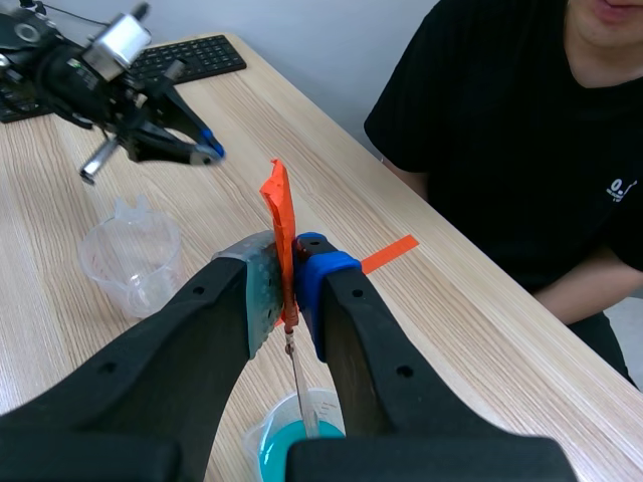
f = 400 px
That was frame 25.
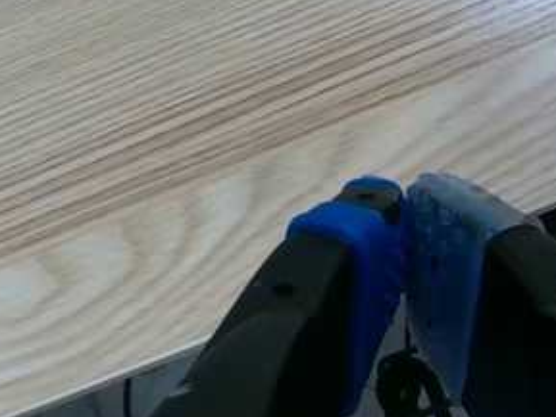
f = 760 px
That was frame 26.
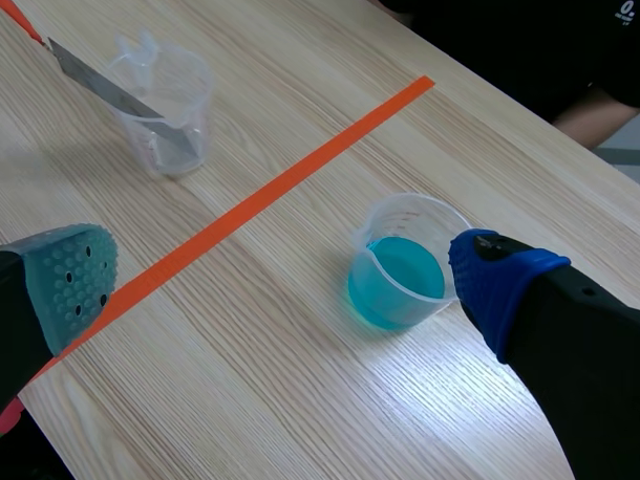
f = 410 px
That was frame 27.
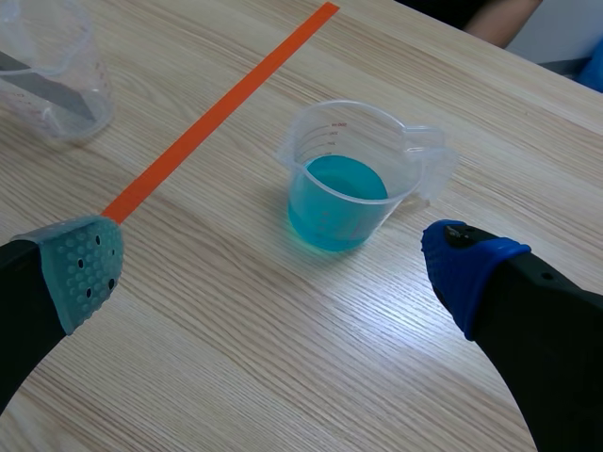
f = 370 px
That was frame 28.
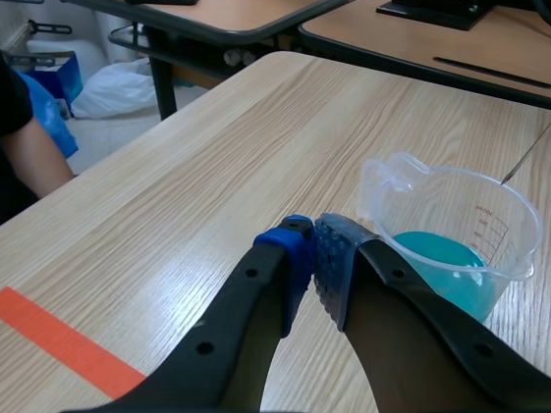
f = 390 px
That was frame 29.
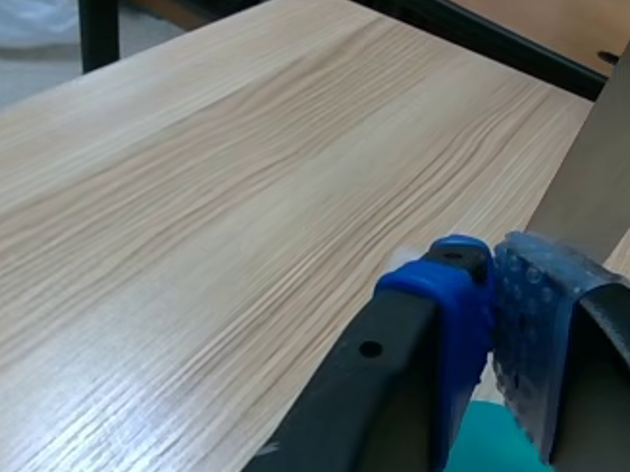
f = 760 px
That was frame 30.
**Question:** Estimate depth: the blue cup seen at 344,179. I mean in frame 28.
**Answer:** approx. 31.0 centimetres

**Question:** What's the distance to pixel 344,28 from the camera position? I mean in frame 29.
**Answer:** approx. 71.7 centimetres

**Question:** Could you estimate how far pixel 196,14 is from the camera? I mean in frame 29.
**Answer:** approx. 80.9 centimetres

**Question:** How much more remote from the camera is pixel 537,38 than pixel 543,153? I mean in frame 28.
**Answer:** approx. 98.4 centimetres

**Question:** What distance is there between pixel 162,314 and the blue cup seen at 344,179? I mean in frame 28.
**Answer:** approx. 17.7 centimetres

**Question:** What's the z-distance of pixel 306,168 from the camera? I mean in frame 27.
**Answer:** approx. 43.2 centimetres

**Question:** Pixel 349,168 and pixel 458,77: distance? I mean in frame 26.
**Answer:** approx. 3.4 centimetres

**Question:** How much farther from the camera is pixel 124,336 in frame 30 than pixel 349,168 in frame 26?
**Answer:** 15.6 centimetres

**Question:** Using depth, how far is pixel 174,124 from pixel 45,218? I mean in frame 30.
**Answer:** approx. 10.6 centimetres

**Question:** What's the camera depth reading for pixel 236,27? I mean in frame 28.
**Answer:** approx. 42.7 centimetres

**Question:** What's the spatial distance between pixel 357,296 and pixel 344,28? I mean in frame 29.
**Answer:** approx. 72.7 centimetres

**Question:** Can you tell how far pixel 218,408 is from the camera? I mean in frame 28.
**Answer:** approx. 24.6 centimetres

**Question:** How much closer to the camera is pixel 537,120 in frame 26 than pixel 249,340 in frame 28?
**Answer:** 9.9 centimetres

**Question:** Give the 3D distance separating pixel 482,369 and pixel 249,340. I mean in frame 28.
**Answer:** approx. 17.9 centimetres

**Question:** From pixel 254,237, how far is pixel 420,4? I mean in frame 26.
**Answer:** approx. 6.9 centimetres

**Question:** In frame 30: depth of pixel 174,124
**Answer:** approx. 46.3 centimetres

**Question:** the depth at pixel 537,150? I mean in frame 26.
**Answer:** approx. 16.9 centimetres

